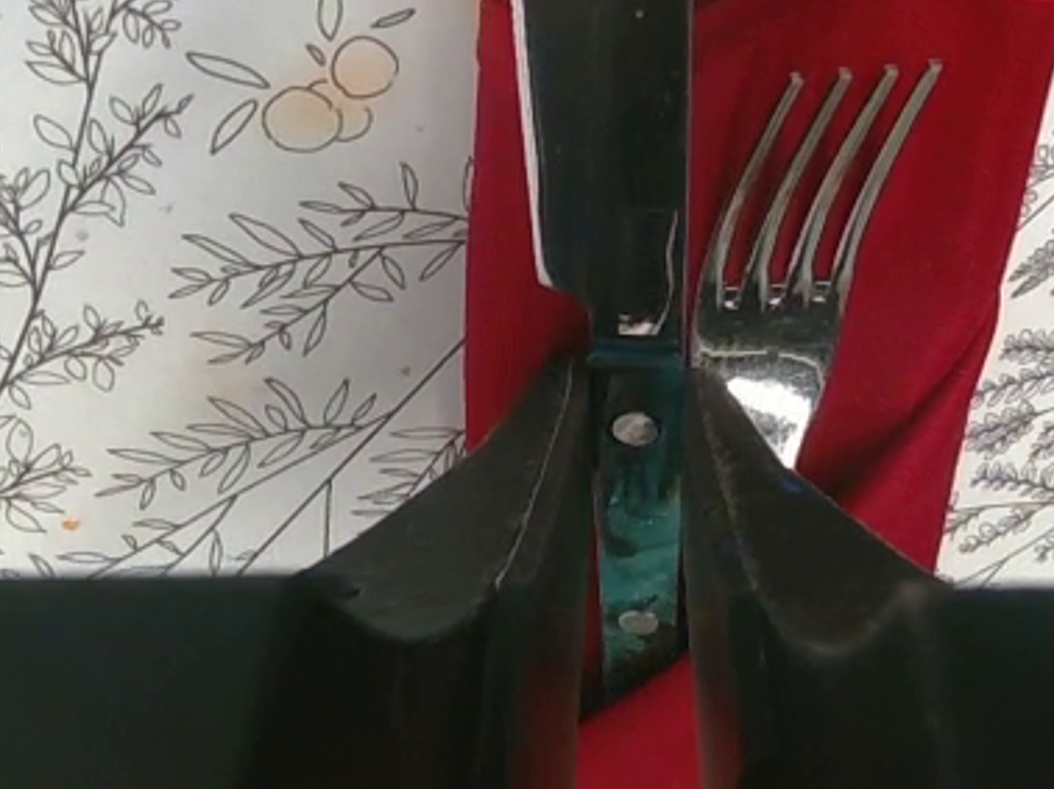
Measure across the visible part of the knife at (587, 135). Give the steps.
Physical size: about 1.7 cm
Edges: (525, 135), (687, 135)
Apparent size = 687 - 525 = 162 px
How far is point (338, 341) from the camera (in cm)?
15.7
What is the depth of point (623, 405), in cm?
14.0
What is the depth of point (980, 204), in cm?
15.9
